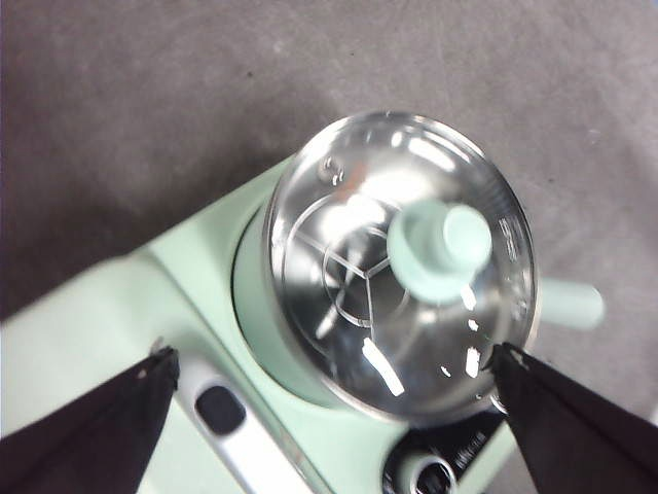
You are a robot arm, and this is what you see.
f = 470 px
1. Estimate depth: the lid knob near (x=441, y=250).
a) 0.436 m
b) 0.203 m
b
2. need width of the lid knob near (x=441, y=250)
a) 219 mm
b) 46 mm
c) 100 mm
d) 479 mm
b
